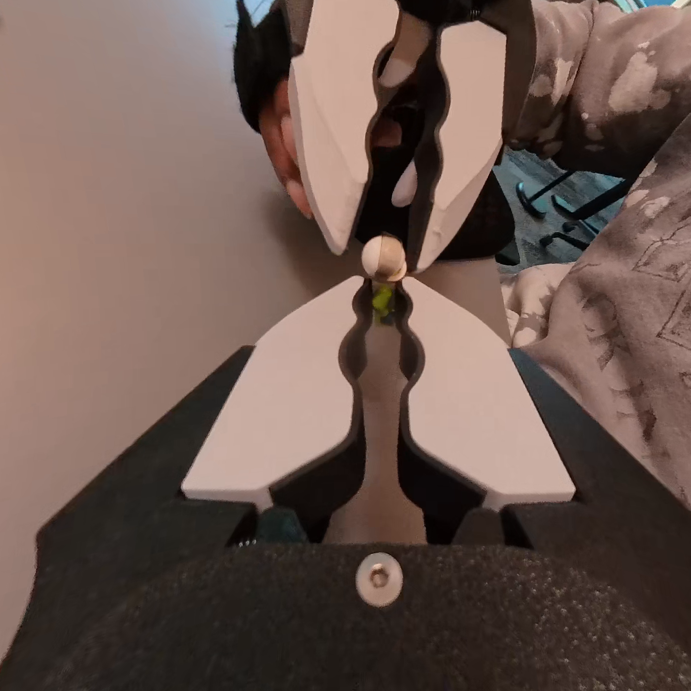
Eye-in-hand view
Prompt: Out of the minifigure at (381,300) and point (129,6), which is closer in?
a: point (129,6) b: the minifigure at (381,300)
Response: b

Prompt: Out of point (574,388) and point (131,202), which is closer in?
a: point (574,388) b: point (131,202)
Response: b

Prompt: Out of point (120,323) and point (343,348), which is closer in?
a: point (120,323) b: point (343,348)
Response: b

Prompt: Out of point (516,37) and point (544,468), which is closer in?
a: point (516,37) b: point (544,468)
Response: b

